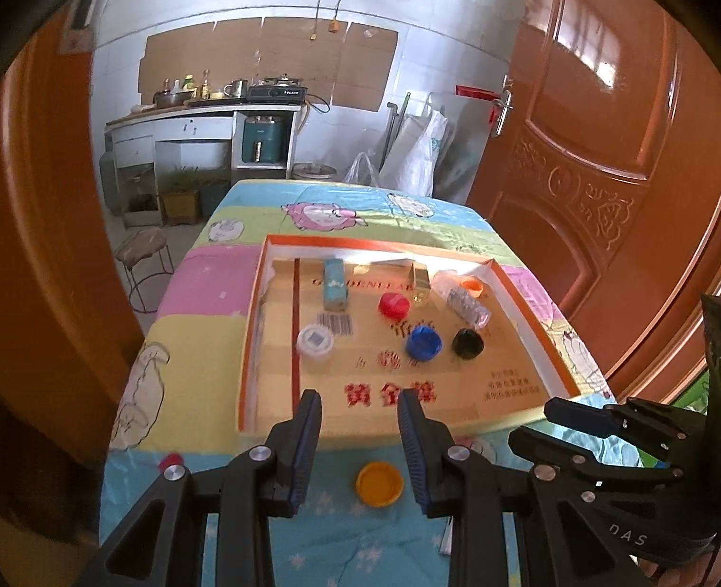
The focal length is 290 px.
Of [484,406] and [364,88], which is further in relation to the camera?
[364,88]

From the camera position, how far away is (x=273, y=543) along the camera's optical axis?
0.118m

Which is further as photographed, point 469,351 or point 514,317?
point 514,317

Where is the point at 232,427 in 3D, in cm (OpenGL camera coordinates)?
(-8.9, -9.1, -17.2)

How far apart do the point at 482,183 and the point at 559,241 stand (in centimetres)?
43.3

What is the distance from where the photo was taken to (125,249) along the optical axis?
2.915ft

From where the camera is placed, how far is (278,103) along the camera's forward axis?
123.1cm

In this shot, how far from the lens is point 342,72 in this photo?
1.539m

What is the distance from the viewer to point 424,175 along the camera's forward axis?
4.417 ft

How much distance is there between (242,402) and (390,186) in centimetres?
145.5

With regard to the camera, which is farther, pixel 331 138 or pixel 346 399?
pixel 331 138

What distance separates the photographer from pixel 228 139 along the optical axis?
133.2 cm

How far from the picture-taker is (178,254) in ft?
4.400

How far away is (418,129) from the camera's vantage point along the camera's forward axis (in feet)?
4.262

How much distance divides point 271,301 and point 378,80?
2004 millimetres

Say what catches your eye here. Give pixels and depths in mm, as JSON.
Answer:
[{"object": "red cap", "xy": [394, 305], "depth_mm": 276}, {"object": "white cap", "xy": [315, 341], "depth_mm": 225}, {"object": "shallow cardboard tray", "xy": [531, 332], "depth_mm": 294}, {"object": "black cap", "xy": [468, 343], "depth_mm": 259}, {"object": "blue cap", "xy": [424, 343], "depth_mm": 247}, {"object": "teal box", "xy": [334, 283], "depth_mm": 287}]

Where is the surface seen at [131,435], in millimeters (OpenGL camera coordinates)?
(-164, -95, -141)

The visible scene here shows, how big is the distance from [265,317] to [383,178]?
1.461 m
